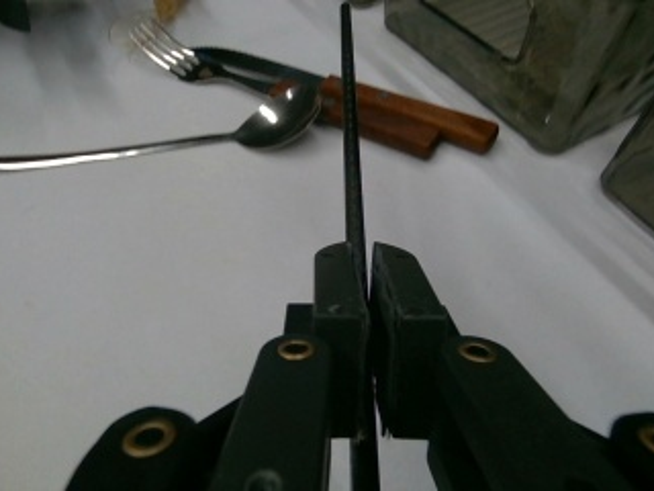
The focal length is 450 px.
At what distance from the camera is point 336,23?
0.296 meters

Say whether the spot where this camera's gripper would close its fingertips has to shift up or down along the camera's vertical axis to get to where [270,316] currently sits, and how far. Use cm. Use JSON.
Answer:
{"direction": "down", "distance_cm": 2.1}

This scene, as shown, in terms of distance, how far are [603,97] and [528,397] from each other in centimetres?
18.7

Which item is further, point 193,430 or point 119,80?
point 119,80

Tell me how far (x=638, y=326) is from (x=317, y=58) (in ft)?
0.716

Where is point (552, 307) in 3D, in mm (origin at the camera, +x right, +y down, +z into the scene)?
(86, 24, 171)

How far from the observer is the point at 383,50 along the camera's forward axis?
0.273m

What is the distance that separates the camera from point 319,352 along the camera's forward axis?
2.69 inches

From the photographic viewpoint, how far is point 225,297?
0.183m

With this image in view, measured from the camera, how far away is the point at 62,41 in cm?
31.0

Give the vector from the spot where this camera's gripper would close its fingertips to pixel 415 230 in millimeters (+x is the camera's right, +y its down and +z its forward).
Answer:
(33, -13, 83)

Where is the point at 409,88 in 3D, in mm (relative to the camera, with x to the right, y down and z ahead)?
(46, -88, 250)

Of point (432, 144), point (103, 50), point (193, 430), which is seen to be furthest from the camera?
point (103, 50)

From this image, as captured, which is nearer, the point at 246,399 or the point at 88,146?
the point at 246,399

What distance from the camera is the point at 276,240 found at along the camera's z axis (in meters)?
0.197

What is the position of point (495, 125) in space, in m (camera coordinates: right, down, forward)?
(0.080, -0.057, 0.214)

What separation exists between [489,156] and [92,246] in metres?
0.193

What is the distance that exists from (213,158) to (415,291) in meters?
0.176

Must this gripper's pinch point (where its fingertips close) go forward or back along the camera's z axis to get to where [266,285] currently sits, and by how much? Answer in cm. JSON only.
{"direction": "forward", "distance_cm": 7.2}

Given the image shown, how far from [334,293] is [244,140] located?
0.169 meters

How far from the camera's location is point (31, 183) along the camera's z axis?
0.756 ft

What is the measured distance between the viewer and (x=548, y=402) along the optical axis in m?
0.058

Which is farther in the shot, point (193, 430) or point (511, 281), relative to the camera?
point (511, 281)

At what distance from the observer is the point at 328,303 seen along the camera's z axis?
0.252 feet

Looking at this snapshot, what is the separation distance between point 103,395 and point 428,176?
0.545 feet

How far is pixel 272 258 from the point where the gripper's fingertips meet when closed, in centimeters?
8.5

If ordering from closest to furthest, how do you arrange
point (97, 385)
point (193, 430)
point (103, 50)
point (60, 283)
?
point (193, 430), point (97, 385), point (60, 283), point (103, 50)
